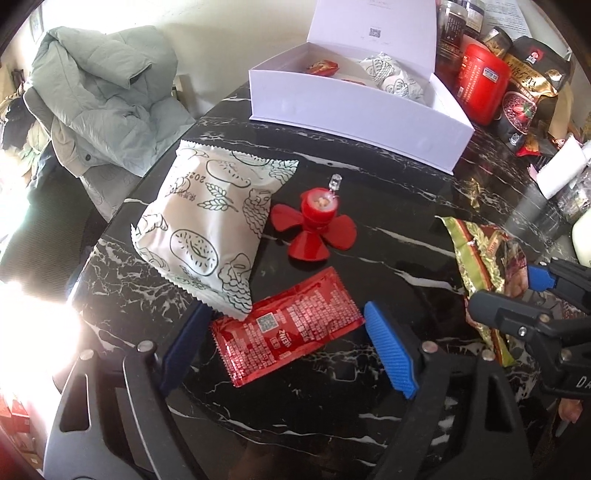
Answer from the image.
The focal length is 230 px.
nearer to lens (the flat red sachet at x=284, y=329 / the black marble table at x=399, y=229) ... The flat red sachet.
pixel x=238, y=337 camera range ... 106 mm.
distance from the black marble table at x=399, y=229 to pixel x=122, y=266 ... 202 mm.
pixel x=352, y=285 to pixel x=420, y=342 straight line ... 60 mm.
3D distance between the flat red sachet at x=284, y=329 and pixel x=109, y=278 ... 131 mm.
